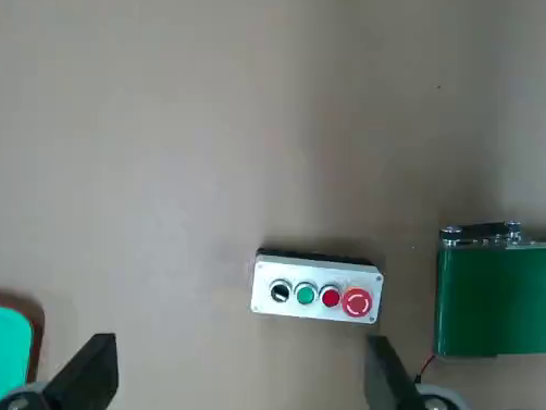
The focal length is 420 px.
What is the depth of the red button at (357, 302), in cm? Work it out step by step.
Real size ≈ 3.8 cm
Opposite edges: (357, 287), (357, 317)
Size in pixels = 317 - 287 = 30 px
Distance = focal length × real size / size in pixels = 420 × 3.8 / 30 = 53.2 cm
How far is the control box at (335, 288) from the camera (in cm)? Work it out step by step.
Real size ≈ 17.1 cm
Opposite edges: (252, 280), (381, 293)
Size in pixels = √((381 - 252)² + (293 - 280)²) = 130 px
Distance = focal length × real size / size in pixels = 420 × 17.1 / 130 = 55.2 cm
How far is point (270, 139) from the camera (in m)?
0.590
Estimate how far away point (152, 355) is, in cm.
64.1
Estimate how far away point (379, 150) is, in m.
0.595
